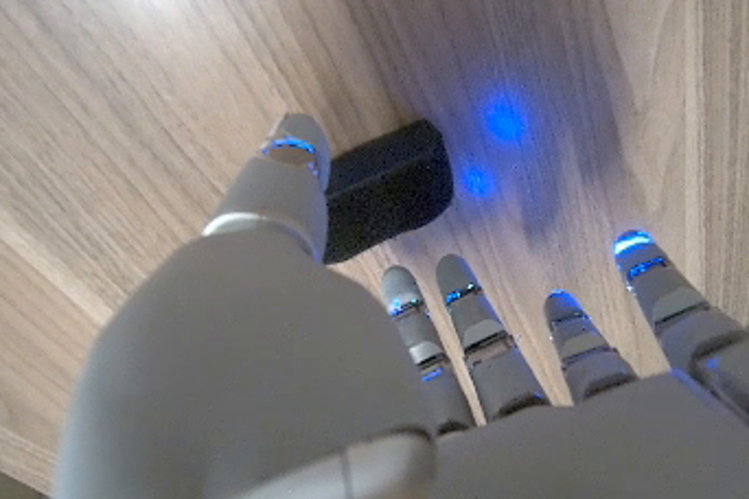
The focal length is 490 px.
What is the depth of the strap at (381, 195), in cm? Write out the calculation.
Actual span ~ 3.6 cm
Edge pixels: (359, 144), (399, 235)
Apparent span = sqrt((399 - 359)**2 + (235 - 144)**2) = 99 px
Distance from the camera = focal length * actual span / apparent span = 490 * 3.6 / 99 = 17.8 cm
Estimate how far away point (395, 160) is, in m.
0.182
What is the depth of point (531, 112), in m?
0.206
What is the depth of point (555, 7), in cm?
18.3
